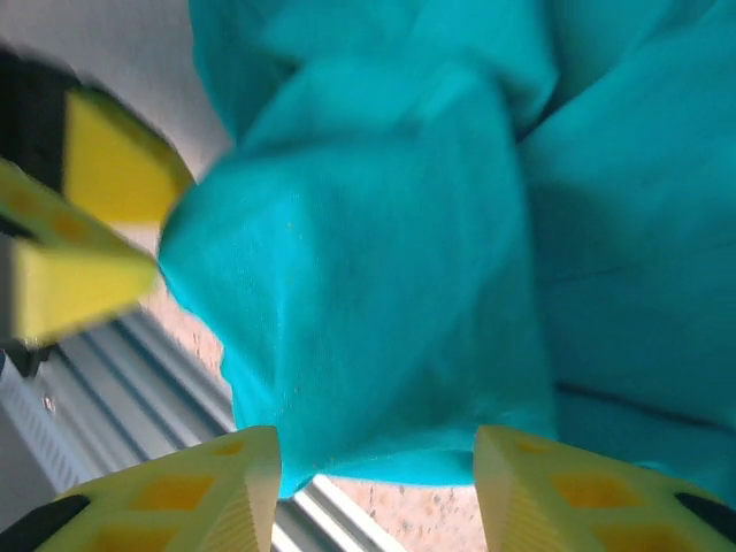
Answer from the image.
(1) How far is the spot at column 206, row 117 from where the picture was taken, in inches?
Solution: 11.0 in or so.
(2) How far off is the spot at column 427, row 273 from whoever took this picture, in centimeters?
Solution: Roughly 11.9 cm.
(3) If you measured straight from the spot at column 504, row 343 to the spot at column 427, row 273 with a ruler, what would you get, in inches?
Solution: They're about 1.1 in apart.
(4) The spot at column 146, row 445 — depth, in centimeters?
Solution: Looks like 28.8 cm.
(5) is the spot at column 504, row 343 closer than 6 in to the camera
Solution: Yes.
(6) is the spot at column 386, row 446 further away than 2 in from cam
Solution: Yes.
